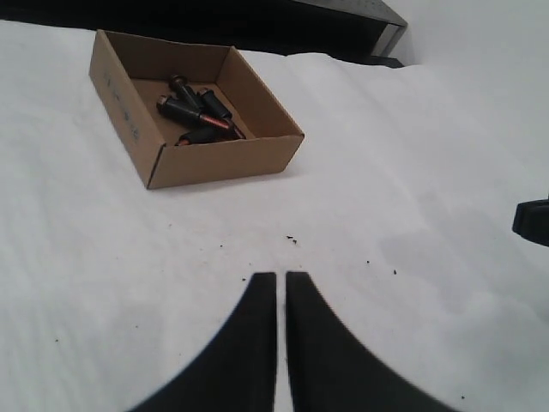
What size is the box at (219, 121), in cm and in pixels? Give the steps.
Physical size: about 18.0 cm
Endpoints: (104, 106), (302, 132)
Size in the image = sqrt((302 - 104)^2 + (132 - 106)^2) = 200 px
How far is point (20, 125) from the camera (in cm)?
33.0
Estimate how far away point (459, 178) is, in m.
0.606
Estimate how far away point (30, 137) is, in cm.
32.7
